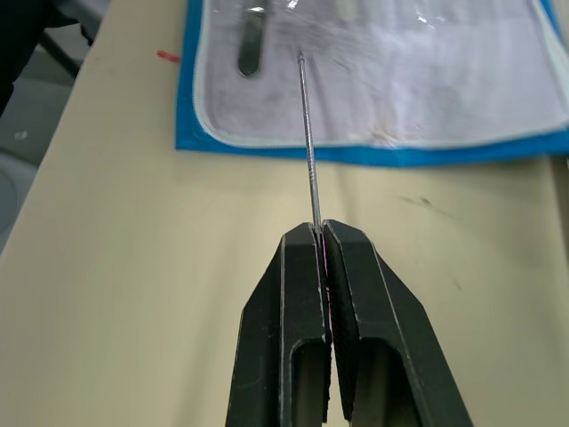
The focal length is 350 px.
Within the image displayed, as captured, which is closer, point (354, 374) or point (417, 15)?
point (354, 374)

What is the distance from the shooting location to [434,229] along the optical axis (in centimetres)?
16.6

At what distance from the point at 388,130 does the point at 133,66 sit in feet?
0.406

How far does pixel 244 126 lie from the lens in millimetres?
156

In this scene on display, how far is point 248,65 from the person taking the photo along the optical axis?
6.50 inches

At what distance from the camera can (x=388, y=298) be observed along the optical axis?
64 mm

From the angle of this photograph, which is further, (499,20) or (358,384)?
(499,20)

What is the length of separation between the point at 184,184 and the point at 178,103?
0.038 meters

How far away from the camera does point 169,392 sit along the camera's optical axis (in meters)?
0.129

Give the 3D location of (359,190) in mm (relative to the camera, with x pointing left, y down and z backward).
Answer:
(-35, -9, -164)

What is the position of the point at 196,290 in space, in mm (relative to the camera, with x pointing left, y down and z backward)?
(35, 32, -141)

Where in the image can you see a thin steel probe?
(308, 142)

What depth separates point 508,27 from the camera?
0.185 meters

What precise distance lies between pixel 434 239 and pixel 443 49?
0.341 ft

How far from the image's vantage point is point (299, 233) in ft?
0.269

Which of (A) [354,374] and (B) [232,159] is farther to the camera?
(B) [232,159]

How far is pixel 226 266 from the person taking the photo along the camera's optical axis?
0.145 metres

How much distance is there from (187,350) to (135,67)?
0.127 meters
